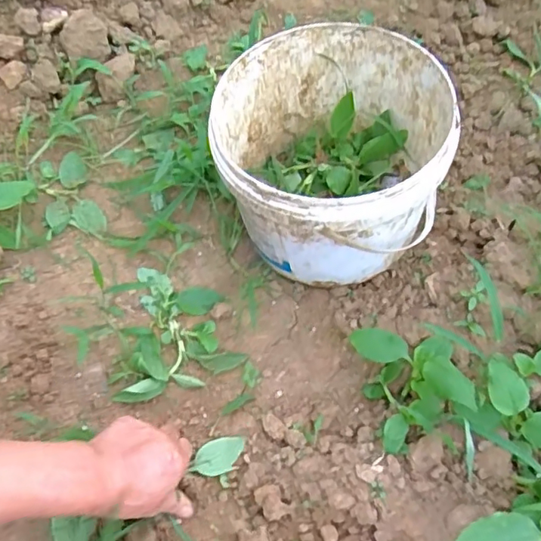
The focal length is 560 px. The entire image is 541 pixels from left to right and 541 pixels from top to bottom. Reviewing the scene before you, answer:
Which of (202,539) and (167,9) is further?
(167,9)

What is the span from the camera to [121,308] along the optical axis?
1.999 feet

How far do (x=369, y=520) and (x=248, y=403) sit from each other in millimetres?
161

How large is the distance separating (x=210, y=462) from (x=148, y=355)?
0.127 meters

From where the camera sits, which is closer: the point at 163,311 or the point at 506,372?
the point at 506,372

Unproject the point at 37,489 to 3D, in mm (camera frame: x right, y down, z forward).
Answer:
(-157, 148, 373)

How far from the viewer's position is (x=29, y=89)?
0.696 m

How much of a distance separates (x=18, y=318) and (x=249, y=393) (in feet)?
0.853

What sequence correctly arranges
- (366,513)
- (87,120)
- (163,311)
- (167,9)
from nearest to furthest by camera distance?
(366,513), (163,311), (87,120), (167,9)

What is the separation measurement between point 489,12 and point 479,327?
21.35 inches

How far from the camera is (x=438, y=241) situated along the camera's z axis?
2.116 feet

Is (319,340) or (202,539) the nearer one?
(202,539)

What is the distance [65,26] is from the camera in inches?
27.47

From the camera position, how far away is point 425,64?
1.810ft

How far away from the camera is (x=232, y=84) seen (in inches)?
22.51

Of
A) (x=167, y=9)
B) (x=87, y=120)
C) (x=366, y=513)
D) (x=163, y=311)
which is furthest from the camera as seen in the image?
(x=167, y=9)

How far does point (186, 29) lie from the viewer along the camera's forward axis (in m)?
0.800

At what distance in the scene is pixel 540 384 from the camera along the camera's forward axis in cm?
53.3

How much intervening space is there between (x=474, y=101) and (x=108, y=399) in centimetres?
59.6

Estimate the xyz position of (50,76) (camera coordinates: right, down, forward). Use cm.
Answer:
(-28.2, -24.8, 71.1)

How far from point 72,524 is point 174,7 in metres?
0.680

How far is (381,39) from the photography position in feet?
1.879

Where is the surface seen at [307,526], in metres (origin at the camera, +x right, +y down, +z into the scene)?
(0.034, 0.229, 0.498)
